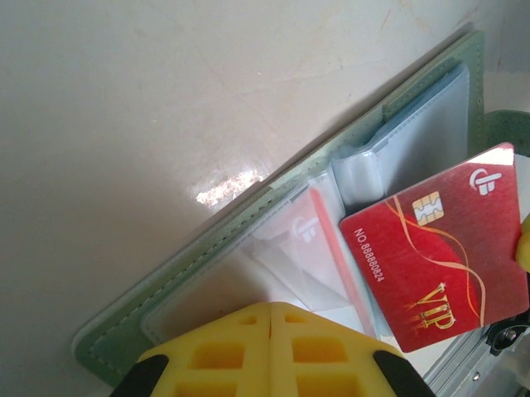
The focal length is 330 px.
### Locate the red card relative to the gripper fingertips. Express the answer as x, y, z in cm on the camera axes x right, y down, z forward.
(5.4, -1.9, 1.3)

